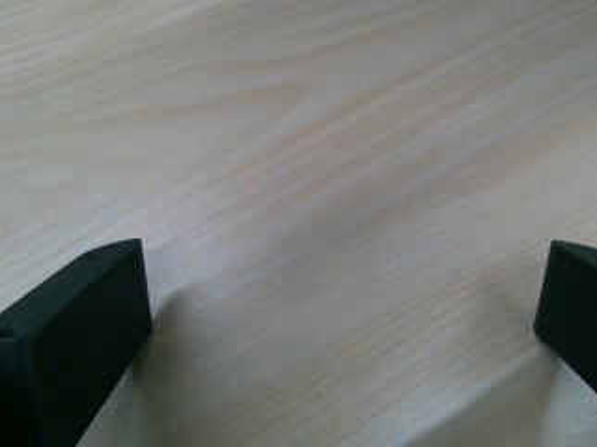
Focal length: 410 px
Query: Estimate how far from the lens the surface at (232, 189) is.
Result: 129 millimetres
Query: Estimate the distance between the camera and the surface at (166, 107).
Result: 147 millimetres
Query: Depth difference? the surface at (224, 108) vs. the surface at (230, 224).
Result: 23 millimetres
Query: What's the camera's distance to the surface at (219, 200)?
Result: 127 millimetres
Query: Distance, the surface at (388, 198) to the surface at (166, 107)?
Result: 86 millimetres
